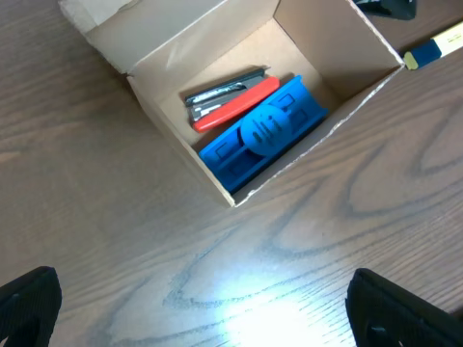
> How far away is the red pen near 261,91 from the hand's fingertips?
A. 10.8 inches
B. 2.4 inches
C. 5.1 inches
A. 10.8 inches
> How far away is the box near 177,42 from the hand's fingertips?
A. 18.1 inches
B. 8.7 inches
C. 6.1 inches
D. 12.6 inches
B. 8.7 inches
> How far away is the blue block near 261,135 from the hand's fingertips?
A. 15.5 inches
B. 9.7 inches
B. 9.7 inches
